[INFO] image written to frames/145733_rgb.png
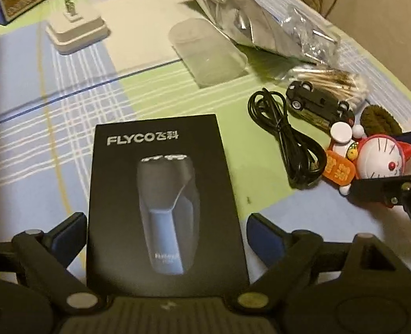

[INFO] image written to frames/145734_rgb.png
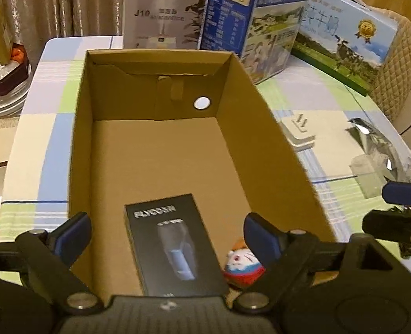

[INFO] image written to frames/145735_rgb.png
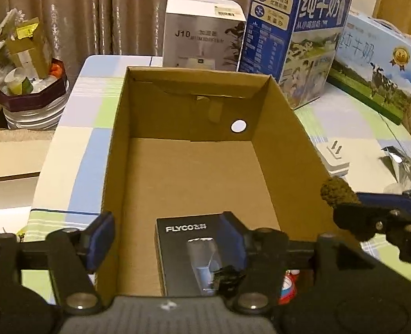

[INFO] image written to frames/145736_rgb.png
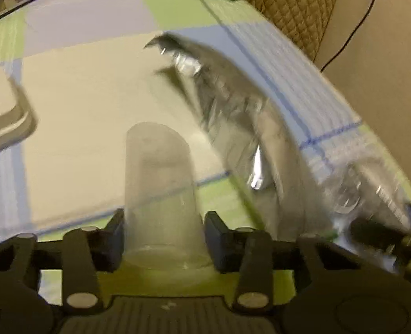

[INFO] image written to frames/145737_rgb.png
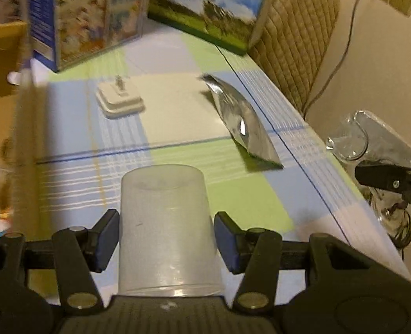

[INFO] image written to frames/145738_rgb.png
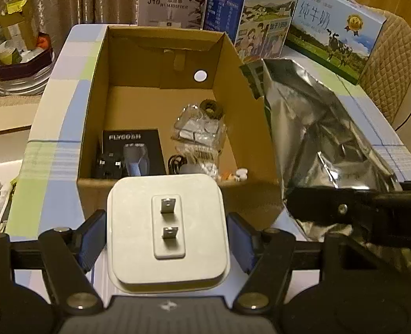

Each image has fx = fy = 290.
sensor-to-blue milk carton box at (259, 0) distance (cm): 51
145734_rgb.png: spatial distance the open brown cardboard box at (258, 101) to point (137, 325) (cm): 32
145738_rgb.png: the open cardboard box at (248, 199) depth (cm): 28
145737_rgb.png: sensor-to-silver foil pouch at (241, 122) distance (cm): 42
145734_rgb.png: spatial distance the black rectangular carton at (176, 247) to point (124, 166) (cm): 16
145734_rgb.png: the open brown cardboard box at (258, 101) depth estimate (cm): 35
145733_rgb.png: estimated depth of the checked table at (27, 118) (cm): 23
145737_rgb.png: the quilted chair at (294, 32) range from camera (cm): 84
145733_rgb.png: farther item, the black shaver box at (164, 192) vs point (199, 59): point (199, 59)
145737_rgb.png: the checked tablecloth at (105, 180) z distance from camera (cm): 35
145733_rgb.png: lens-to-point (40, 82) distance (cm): 25
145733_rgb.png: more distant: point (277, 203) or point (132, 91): point (132, 91)
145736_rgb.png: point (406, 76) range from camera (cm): 59
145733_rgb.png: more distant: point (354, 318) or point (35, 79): point (35, 79)
